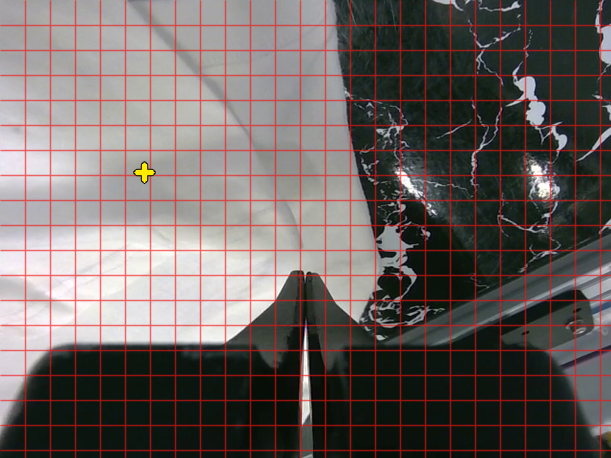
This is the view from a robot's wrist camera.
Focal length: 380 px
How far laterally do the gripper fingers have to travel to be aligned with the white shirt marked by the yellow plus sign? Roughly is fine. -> 6 cm left
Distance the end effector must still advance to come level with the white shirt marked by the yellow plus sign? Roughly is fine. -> 3 cm
